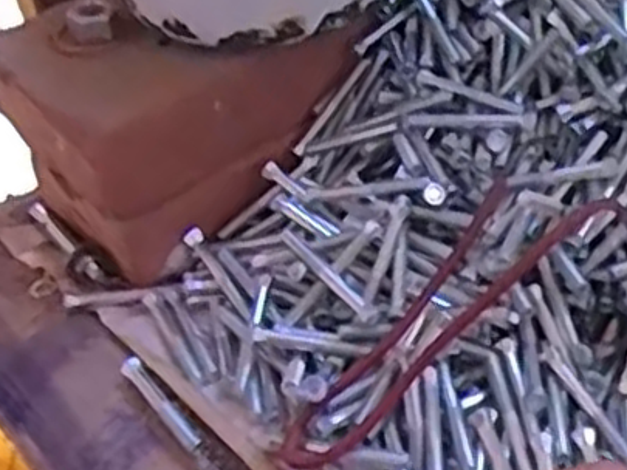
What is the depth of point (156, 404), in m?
0.389
